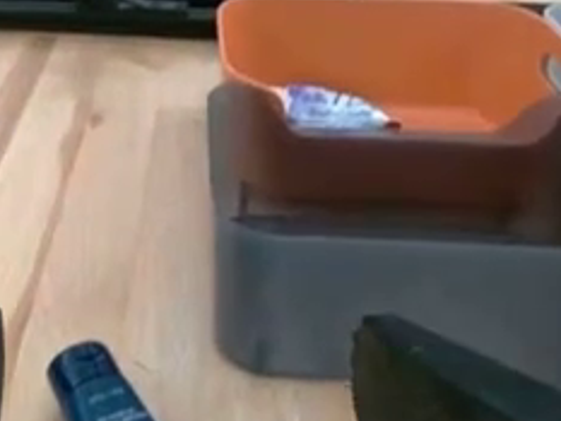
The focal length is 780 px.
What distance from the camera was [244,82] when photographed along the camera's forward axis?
0.41 metres

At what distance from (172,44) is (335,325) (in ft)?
1.26

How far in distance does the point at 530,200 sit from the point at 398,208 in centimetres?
6.7

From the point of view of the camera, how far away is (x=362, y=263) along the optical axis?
1.020 ft

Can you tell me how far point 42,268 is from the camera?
0.39 metres

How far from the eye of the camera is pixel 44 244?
1.337 ft

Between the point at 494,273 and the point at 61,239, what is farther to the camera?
the point at 61,239

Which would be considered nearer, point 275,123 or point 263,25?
point 275,123

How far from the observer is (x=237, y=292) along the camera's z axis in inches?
12.81

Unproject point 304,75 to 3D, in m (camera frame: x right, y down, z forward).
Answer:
(0.014, -0.093, 0.553)

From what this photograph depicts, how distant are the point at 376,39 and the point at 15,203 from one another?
0.27 metres

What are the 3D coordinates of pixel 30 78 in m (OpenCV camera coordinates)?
(-0.189, -0.101, 0.568)

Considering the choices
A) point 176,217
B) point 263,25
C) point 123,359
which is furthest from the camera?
point 263,25

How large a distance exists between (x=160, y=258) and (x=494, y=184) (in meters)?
0.19

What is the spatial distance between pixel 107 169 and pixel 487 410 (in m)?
0.42

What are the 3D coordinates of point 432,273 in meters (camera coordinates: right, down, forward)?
(0.055, 0.024, 0.317)

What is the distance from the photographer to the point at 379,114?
526 millimetres

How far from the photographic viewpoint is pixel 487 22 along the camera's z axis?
54.5cm

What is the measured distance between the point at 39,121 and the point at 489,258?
0.32 m

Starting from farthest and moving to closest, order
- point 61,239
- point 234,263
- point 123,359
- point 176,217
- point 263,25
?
point 263,25, point 176,217, point 61,239, point 123,359, point 234,263

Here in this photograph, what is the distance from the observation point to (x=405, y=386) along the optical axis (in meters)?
0.09

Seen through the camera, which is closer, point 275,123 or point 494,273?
point 494,273

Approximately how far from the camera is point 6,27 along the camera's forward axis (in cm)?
63.9
